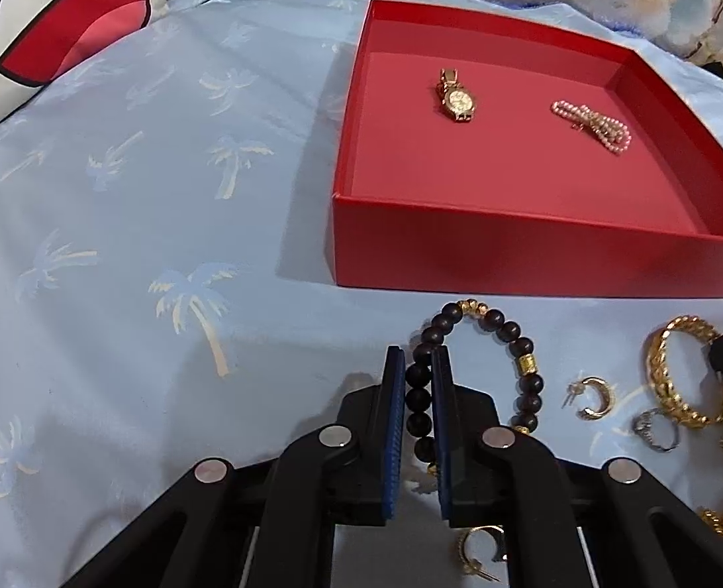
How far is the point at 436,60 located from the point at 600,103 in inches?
5.84

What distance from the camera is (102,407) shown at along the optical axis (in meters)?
0.128

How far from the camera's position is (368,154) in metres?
0.216

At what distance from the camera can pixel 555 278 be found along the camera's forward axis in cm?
15.3

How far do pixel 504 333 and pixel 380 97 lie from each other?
0.185m

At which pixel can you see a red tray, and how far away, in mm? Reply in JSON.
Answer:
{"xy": [548, 250], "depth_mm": 139}

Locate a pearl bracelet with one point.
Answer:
[592,126]

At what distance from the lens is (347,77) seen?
0.876 feet

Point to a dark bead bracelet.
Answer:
(509,338)

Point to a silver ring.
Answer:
(655,427)

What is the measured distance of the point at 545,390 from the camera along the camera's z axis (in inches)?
5.58

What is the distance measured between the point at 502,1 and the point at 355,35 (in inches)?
8.15

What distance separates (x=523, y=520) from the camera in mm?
53

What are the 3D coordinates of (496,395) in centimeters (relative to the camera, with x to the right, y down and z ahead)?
(4.9, 3.8, 14.1)

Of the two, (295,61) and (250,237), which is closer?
(250,237)

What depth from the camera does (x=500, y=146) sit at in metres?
0.228

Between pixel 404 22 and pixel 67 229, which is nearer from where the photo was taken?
pixel 67 229

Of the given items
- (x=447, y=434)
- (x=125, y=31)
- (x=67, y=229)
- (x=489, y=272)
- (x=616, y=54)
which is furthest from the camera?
(x=125, y=31)

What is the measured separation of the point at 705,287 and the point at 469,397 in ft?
0.537

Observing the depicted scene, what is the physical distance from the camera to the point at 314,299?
0.163 m

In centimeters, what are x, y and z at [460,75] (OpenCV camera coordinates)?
(7.4, -16.9, 27.8)

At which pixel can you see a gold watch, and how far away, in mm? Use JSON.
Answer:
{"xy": [457, 100], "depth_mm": 237}

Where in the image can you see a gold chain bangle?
(675, 384)
